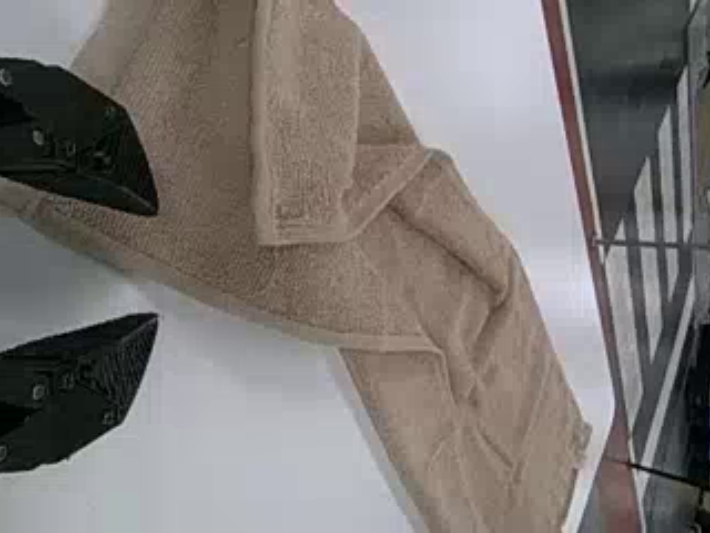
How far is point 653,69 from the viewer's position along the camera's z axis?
4393 mm

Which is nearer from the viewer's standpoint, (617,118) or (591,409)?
(591,409)

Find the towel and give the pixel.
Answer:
[209,143]

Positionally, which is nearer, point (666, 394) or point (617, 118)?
point (617, 118)

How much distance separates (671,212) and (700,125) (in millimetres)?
1496

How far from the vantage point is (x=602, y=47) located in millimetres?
3293

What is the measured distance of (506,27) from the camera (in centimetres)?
46.5

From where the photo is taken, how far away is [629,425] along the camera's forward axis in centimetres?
478.7

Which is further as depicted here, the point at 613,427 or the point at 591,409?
the point at 613,427

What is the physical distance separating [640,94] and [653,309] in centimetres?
232.9

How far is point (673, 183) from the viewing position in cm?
538.4

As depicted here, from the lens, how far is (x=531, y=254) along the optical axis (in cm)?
55.1

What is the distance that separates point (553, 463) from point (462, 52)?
497mm

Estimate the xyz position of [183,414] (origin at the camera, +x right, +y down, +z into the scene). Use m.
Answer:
(-0.102, 0.088, 0.278)

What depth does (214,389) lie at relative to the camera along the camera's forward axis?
0.955 feet

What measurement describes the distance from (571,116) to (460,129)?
2.871m

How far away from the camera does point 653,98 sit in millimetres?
4471

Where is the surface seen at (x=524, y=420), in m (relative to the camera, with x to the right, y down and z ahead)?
(0.183, 0.168, 0.533)
